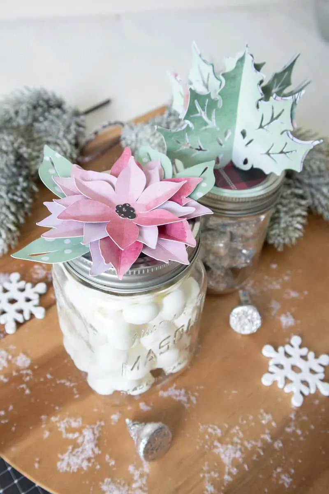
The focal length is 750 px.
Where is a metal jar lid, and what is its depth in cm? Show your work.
Location: (137, 273)
Opposite edges: (77, 280), (195, 258)
Apparent size = √((195 − 77)² + (280 − 258)²) = 120 px
Real size ≈ 6.4 cm
Depth = focal length × real size / apparent size = 750 × 6.4 / 120 = 40.0 cm
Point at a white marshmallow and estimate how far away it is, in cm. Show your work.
Location: (141, 313)
Opposite edges: (123, 316), (159, 309)
Apparent size = √((159 − 123)² + (316 − 309)²) = 37 px
Real size ≈ 2.0 cm
Depth = focal length × real size / apparent size = 750 × 2.0 / 37 = 40.5 cm
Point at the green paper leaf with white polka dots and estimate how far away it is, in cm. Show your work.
Location: (52, 250)
Opposite edges: (11, 254), (88, 247)
Apparent size = √((88 − 11)² + (254 − 247)²) = 77 px
Real size ≈ 4.1 cm
Depth = focal length × real size / apparent size = 750 × 4.1 / 77 = 39.9 cm
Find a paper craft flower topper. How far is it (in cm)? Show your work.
Location: (119, 211)
Opposite edges: (12, 256), (211, 187)
Apparent size = √((211 − 12)² + (256 − 187)²) = 211 px
Real size ≈ 11.3 cm
Depth = focal length × real size / apparent size = 750 × 11.3 / 211 = 40.2 cm
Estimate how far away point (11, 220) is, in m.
0.54
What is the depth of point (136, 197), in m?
0.41
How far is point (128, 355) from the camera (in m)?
0.45
